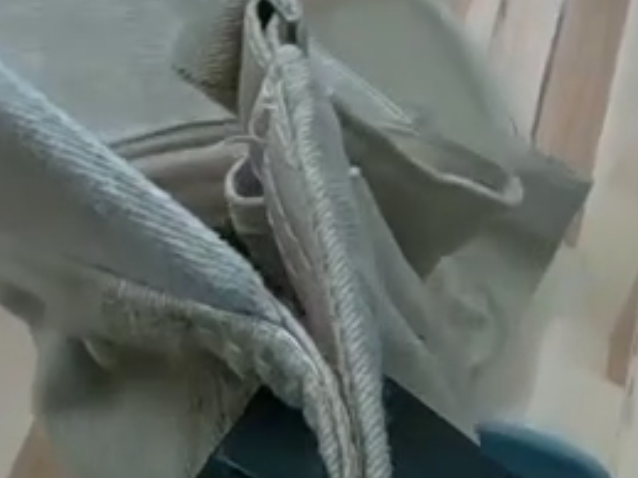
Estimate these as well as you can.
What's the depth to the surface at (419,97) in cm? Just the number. 45.7
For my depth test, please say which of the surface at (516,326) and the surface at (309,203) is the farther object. surface at (516,326)
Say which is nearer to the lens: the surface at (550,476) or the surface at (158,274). surface at (158,274)
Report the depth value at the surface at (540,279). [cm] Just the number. 43.2
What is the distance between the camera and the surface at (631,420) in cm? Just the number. 42.2
